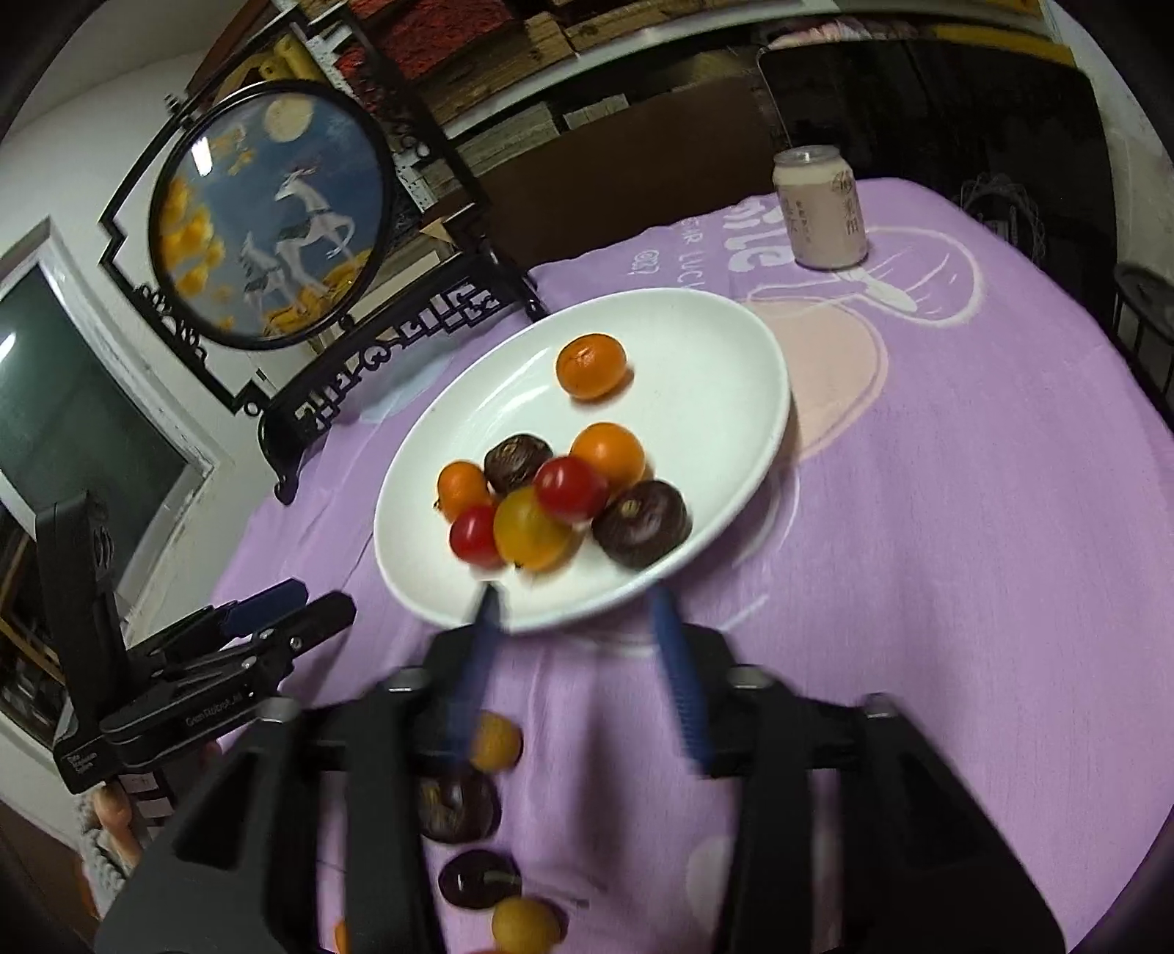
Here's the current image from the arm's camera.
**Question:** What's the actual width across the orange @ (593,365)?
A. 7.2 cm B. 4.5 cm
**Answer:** B. 4.5 cm

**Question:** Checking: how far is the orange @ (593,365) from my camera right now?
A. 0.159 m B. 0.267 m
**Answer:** B. 0.267 m

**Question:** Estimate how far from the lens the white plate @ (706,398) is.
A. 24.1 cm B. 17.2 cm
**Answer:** A. 24.1 cm

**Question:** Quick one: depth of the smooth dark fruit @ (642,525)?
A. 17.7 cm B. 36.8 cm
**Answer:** A. 17.7 cm

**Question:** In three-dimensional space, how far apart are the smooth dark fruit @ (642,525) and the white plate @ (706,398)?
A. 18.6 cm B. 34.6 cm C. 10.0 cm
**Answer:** C. 10.0 cm

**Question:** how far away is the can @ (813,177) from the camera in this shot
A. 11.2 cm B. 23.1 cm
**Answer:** B. 23.1 cm

